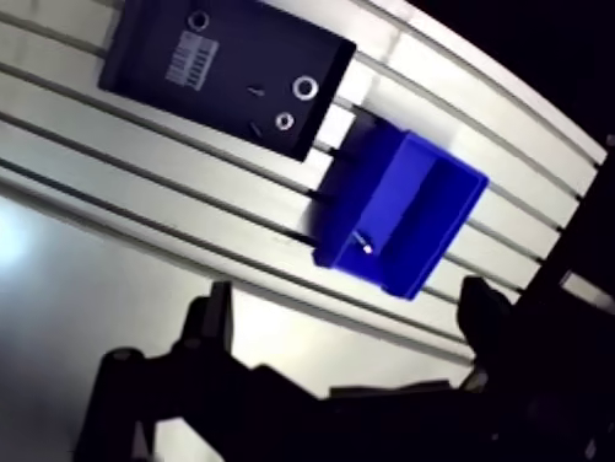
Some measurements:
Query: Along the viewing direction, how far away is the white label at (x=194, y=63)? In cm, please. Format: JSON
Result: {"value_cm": 41.4}
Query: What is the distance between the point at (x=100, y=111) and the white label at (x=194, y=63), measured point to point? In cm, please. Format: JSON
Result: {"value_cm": 10.8}
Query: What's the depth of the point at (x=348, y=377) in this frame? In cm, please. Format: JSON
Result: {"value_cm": 59.9}
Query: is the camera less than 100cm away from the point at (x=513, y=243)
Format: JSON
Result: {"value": true}
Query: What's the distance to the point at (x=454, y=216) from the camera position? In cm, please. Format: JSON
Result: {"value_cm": 45.4}
